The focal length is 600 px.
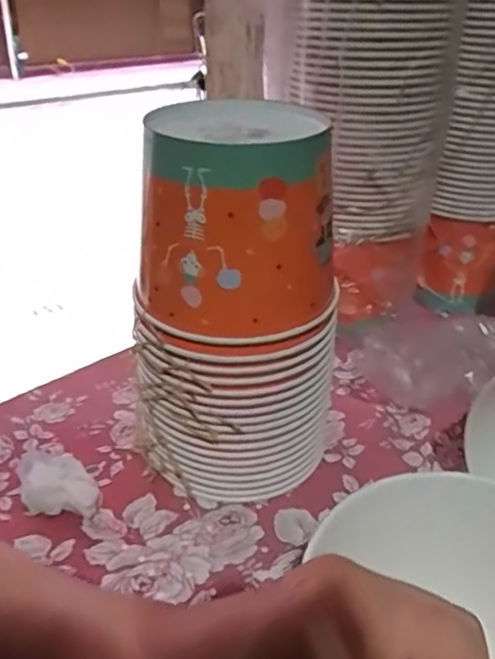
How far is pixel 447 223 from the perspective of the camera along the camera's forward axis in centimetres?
69.9

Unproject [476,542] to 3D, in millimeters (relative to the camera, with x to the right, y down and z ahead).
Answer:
(130, 120, 352)

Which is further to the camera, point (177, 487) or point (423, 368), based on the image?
point (423, 368)

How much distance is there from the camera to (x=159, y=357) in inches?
17.64

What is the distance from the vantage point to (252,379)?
44.2cm

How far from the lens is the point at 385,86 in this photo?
1.822 ft

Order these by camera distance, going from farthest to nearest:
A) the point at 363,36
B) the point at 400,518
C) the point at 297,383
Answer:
the point at 363,36
the point at 297,383
the point at 400,518

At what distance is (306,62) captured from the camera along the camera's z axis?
55.7 centimetres

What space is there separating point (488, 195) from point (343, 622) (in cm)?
59.1

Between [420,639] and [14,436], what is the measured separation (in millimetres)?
459

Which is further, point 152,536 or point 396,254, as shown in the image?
point 396,254

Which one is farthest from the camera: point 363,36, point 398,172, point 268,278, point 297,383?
point 398,172

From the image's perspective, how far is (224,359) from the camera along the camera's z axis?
42.8cm

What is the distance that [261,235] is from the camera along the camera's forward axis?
39.0 centimetres

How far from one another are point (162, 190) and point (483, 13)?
413 mm

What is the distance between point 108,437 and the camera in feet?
1.859

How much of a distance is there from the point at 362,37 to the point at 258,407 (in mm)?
344

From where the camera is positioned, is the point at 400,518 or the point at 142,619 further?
the point at 400,518

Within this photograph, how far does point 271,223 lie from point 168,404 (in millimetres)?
169

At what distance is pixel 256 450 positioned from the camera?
0.483 meters

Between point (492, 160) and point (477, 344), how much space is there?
0.211 metres

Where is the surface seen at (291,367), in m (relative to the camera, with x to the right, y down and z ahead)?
(0.032, 0.028, 0.449)

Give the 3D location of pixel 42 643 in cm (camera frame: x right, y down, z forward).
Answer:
(-8.4, 12.9, 25.5)
